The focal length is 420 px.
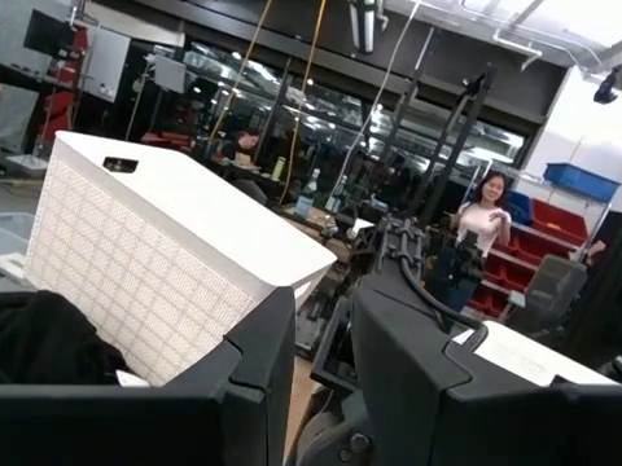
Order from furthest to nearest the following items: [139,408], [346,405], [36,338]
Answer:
[36,338] > [346,405] > [139,408]

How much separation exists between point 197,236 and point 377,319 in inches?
16.50

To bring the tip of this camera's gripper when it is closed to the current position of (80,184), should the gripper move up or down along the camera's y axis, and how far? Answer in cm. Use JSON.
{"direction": "up", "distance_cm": 8.4}

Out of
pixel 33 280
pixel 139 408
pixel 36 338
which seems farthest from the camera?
pixel 33 280

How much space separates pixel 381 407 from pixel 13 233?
307.5cm

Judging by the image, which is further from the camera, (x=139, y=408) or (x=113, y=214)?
(x=113, y=214)

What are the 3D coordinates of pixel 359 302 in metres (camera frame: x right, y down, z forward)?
(0.011, 0.016, 0.096)

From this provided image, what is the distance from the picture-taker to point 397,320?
0.08 m

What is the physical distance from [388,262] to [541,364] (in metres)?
0.33

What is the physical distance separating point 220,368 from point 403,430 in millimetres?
33

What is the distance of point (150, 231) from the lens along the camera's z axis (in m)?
0.50

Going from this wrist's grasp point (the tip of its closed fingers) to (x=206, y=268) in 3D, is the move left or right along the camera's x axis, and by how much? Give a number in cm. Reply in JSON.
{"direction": "left", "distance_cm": 12.4}

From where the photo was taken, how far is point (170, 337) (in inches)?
20.13

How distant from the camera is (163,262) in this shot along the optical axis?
49.9 cm

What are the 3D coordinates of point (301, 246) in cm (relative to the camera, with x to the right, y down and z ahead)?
(-1.8, 2.4, 73.1)

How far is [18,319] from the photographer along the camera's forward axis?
417 millimetres

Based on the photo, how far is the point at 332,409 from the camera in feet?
0.93

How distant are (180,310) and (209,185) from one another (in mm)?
337

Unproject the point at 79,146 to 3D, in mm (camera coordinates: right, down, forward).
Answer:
(-316, -117, 551)

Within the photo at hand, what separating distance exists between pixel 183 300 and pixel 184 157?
0.39m

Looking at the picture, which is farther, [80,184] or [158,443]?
[80,184]

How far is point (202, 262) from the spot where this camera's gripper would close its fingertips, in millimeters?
392

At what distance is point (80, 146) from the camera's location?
55.5 cm

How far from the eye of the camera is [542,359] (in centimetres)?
61.0

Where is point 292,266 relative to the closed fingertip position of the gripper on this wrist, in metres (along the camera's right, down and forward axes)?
(-0.037, 0.037, 0.615)

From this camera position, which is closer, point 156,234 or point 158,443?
point 158,443

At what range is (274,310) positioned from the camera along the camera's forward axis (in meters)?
0.09
